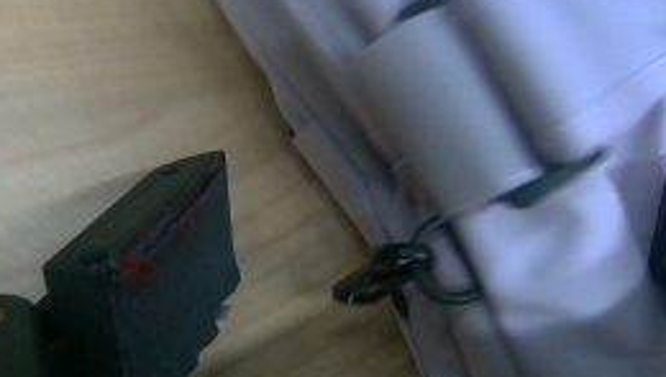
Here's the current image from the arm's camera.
quick check: the spot at pixel <329, 326> or the spot at pixel <472, 78> closer to cam? Answer: spot at pixel <472, 78>
quick check: the spot at pixel <262, 191> or the spot at pixel <213, 242> closer to cam? Answer: spot at pixel <213, 242>
quick check: the spot at pixel <172, 119> or the spot at pixel <639, 67> closer to cam? Answer: spot at pixel <639, 67>
quick q: the spot at pixel <206, 329> under 120 millimeters from the cam? Answer: Yes.
Between the spot at pixel <213, 242> and the spot at pixel <172, 119>, what's the distance? I need it in mm. Answer: 41
